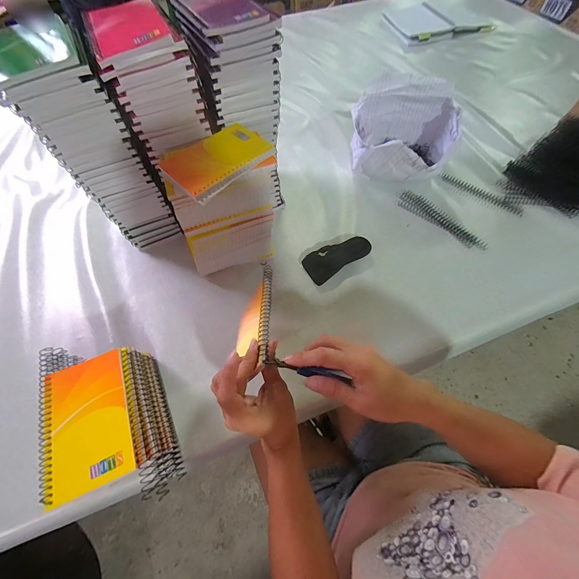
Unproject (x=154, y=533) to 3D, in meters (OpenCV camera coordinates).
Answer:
(-0.449, 0.809, 0.912)

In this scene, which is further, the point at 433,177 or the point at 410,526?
the point at 433,177

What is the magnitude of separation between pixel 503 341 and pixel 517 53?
1.020 meters

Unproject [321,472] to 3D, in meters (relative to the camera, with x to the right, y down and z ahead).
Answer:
(0.053, 0.303, 0.457)

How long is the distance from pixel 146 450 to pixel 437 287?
46.0cm

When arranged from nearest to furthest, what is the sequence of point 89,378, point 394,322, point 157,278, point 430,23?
point 89,378, point 394,322, point 157,278, point 430,23

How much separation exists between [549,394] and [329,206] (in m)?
1.224

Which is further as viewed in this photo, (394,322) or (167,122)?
(394,322)

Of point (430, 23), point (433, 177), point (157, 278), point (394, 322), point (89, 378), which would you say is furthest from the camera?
point (430, 23)

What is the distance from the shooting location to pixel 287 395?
0.993 ft

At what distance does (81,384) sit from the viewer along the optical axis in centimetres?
31.4

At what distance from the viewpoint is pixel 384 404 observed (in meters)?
0.266

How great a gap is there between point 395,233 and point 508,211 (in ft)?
0.731

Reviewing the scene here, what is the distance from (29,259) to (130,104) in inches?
15.20

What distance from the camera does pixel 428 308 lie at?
1.427 ft

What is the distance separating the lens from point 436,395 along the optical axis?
0.949 feet

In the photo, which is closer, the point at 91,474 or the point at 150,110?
the point at 91,474

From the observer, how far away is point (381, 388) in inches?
10.41

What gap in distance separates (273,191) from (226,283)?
19.6 centimetres

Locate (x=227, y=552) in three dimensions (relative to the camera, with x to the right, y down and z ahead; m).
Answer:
(-0.203, 0.860, 0.902)

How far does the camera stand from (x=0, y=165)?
62.8cm

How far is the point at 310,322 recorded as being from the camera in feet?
1.432

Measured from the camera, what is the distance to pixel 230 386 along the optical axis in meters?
0.251
